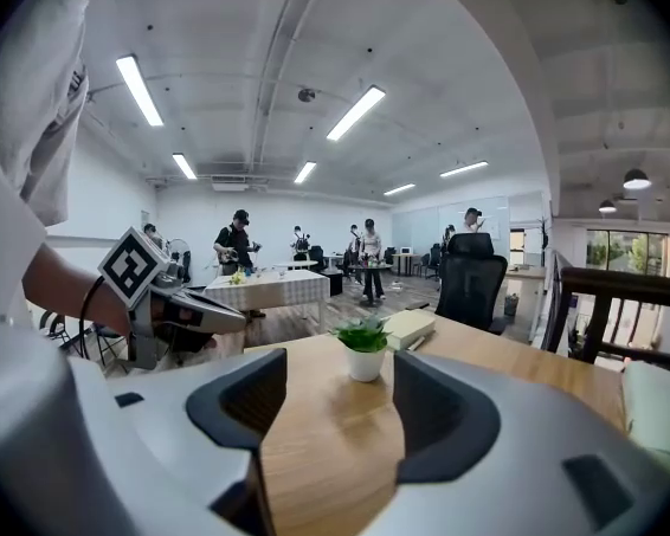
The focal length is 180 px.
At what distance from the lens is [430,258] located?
17.685 feet

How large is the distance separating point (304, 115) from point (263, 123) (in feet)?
2.682

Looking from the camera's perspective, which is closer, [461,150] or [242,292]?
[242,292]

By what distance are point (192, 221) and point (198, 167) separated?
60.96 inches

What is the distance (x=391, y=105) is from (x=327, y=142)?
1815mm

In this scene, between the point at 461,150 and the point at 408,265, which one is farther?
the point at 408,265

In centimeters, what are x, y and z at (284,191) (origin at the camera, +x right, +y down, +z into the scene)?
(-156.4, -237.8, 514.8)

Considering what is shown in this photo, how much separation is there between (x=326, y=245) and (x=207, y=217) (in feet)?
12.747

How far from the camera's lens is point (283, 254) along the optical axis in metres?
5.549

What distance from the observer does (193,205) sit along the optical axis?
4281 millimetres

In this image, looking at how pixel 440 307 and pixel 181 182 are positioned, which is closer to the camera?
pixel 440 307

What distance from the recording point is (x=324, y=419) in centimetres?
28.1

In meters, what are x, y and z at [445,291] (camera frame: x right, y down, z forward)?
(0.898, 0.195, 1.298)

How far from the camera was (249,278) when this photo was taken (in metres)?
1.831

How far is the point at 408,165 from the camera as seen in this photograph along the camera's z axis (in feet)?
16.382

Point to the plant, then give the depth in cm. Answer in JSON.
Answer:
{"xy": [365, 343], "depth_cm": 37.0}

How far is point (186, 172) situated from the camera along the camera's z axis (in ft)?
9.328

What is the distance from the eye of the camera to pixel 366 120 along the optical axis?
3.012m
